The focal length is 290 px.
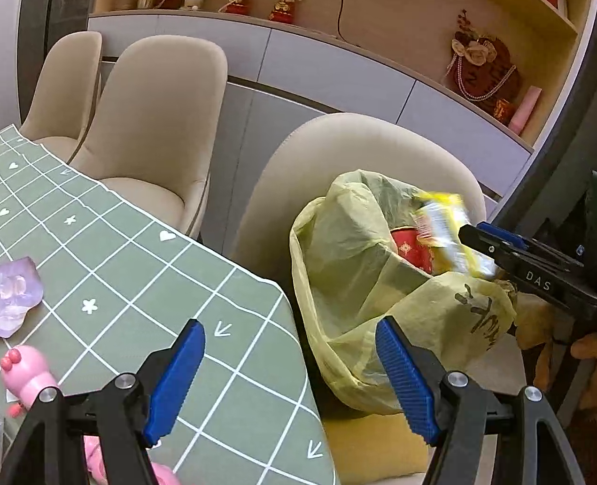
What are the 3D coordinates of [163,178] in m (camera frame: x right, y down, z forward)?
(-0.402, -0.196, 0.783)

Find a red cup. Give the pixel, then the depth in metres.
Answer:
(409, 248), 0.271 metres

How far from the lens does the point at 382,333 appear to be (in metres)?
0.106

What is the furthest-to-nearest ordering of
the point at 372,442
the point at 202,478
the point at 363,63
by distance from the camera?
1. the point at 363,63
2. the point at 372,442
3. the point at 202,478

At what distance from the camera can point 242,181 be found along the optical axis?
3.144 ft

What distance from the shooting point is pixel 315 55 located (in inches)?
25.99

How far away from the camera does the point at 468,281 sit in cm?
18.7

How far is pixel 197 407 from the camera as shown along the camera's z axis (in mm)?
151

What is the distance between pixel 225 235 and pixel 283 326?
96.2cm

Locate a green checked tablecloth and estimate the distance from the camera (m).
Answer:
[142, 271], 0.209 m

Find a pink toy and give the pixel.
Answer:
[29,375]

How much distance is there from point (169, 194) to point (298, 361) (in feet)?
2.467

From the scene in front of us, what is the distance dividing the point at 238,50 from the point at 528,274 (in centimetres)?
86.1

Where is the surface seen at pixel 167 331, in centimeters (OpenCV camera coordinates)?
(-9.3, 6.3, 18.2)

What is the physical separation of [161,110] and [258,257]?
1.938 ft

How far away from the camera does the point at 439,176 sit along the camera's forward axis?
1.218 ft

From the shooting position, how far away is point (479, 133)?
25.53 inches

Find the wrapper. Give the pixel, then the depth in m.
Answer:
[447, 234], 0.255 m

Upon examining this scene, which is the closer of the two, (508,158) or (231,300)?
(231,300)

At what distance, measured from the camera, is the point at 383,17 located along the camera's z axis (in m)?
0.730

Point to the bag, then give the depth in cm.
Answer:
[339,243], 24.0 cm

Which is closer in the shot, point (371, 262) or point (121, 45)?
point (371, 262)
